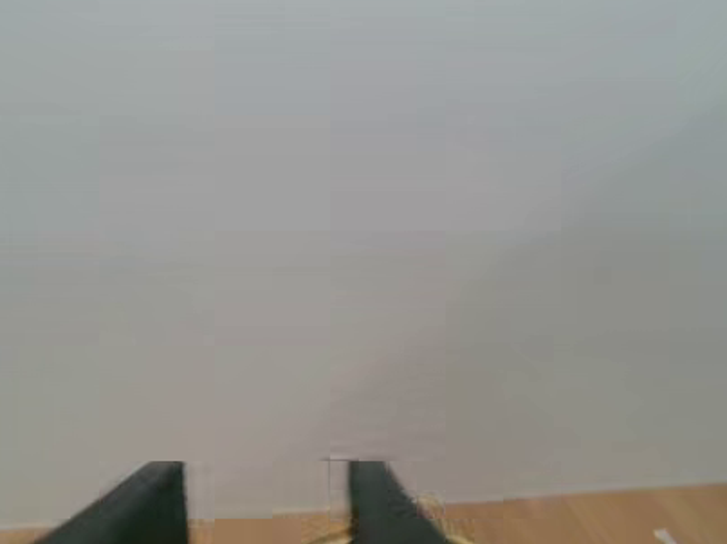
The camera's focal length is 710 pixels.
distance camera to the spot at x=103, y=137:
47.9 centimeters
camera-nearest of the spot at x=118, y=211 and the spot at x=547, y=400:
the spot at x=118, y=211
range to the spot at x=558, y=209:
53.2 centimeters
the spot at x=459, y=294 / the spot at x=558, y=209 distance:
9.7 centimeters
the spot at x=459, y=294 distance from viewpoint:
54.6 centimeters
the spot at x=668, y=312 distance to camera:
57.1 centimeters
